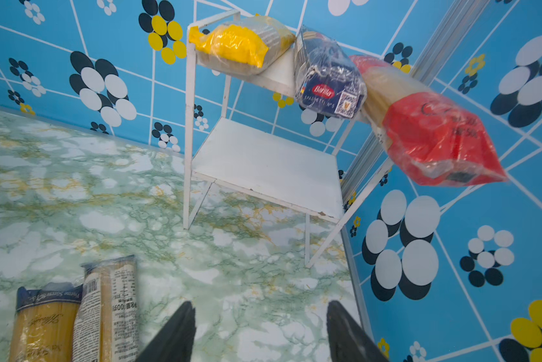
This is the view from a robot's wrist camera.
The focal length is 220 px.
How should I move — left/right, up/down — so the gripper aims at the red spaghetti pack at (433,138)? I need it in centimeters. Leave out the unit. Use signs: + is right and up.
12.8, 4.7
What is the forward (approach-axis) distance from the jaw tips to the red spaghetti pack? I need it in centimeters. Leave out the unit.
9.5
